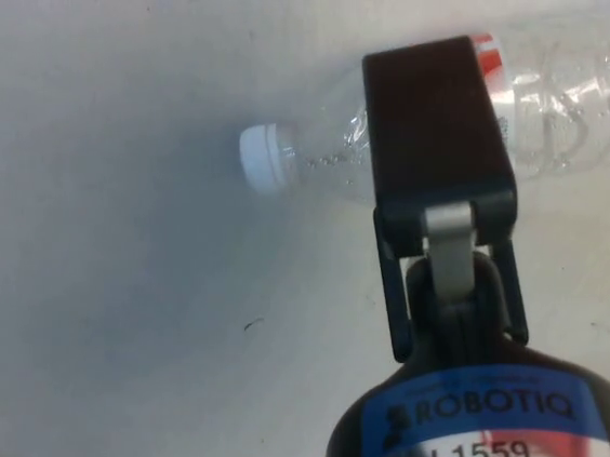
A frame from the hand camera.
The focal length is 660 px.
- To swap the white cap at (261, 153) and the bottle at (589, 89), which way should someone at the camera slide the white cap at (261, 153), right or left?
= right
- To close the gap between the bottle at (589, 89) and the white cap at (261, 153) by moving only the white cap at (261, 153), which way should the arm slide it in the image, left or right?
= right
